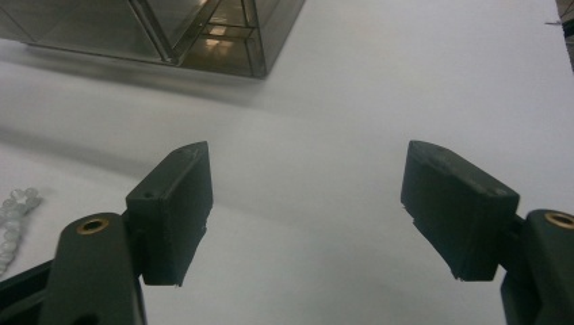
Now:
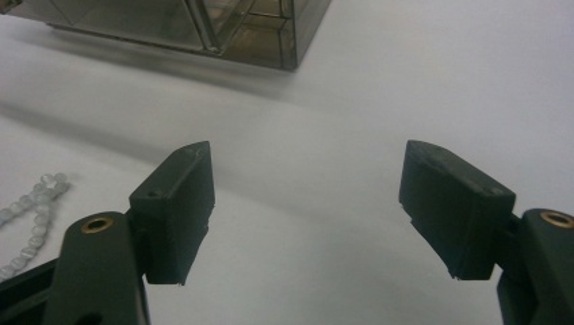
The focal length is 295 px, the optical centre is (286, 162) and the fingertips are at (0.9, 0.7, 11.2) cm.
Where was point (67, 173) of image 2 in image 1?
[38, 188]
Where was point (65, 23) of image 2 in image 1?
[29, 40]
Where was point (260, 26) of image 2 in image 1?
[228, 36]
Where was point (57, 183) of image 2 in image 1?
[28, 198]
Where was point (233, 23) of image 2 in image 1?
[191, 34]
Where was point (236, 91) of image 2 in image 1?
[208, 100]
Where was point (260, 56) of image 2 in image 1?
[231, 65]
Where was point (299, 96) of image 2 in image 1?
[272, 103]
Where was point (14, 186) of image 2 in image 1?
out of view
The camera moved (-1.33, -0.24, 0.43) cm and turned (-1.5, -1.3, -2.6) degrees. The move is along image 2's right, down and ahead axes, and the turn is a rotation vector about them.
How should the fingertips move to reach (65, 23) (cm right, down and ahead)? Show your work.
Match in image 1: (29, 40)
Lens distortion: small
Without the rotation = (29, 40) rotated by (1.5, 1.3, 2.6) degrees = (44, 22)
Parallax in x = 44 - 65 = -21 px
Pixels from centre = 44 - 286 = -242 px
Depth = (focal length * move right - pixels from centre * move ahead) / parallax = (295 * (-1.33) - (-242) * 0.43) / (-21) = (-392.35 - (-104.06)) / (-21) = -288.29 / (-21) = 13.7 cm
Right of the camera = (x - centre x) * depth / focal length = (65 - 286) * 13.7 / 295 = -10.3 cm
Down from the camera = (y - centre y) * depth / focal length = (23 - 162) * 13.7 / 295 = -6.5 cm
From the fingertips = (right, down, depth) - fingertips = (-10.3, -6.5, 13.7) - (0.9, 0.7, 11.2) = (-11.2, -7.2, 2.5) cm
Would the fingertips close on that exact spot? no
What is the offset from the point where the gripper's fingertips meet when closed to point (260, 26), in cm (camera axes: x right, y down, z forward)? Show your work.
Match in image 1: (228, 36)
Lens distortion: small
Without the rotation = (228, 36) rotated by (1.5, 1.3, 2.6) degrees = (240, 25)
Parallax in x = 240 - 260 = -20 px
Pixels from centre = 240 - 286 = -46 px
Depth = (focal length * move right - pixels from centre * move ahead) / parallax = (295 * (-1.33) - (-46) * 0.43) / (-20) = (-392.35 - (-19.78)) / (-20) = -372.57 / (-20) = 18.6 cm
Right of the camera = (x - centre x) * depth / focal length = (260 - 286) * 18.6 / 295 = -1.6 cm
Down from the camera = (y - centre y) * depth / focal length = (26 - 162) * 18.6 / 295 = -8.6 cm
From the fingertips = (right, down, depth) - fingertips = (-1.6, -8.6, 18.6) - (0.9, 0.7, 11.2) = (-2.5, -9.3, 7.4) cm
Would the fingertips close on that exact spot? no
